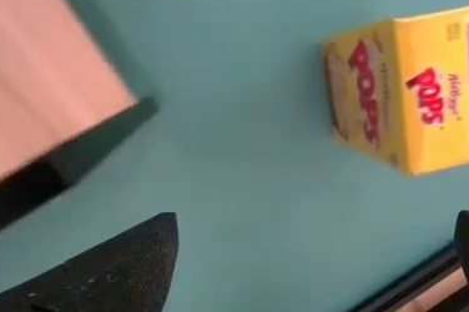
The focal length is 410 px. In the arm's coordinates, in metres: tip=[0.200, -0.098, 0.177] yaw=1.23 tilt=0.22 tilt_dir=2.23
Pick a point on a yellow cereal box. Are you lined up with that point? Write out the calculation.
Yellow cereal box: at (415, 92)
Going straight down, the gripper lands at: (271, 146)
Error right in the image ~ 0.052 m
Error up in the image ~ 0.038 m
Image right, in the arm's axes = (cos(yaw), sin(yaw)) = (cos(1.23), sin(1.23)) = (0.334, 0.942)
Image up, in the arm's axes = (-sin(yaw), cos(yaw)) = (-0.942, 0.334)
Move = error right * image right + error up * image up = 0.052 * (0.334, 0.942) + 0.038 * (-0.942, 0.334) = (-0.018, 0.062) m
Target = tip + move = (0.200, -0.098) + (-0.018, 0.062) = (0.182, -0.036) m
Distance to move = sqrt((-0.018)**2 + 0.062**2) = 0.065 m
Lined up (within 0.02 m)? 0.065 >= 0.02, so no
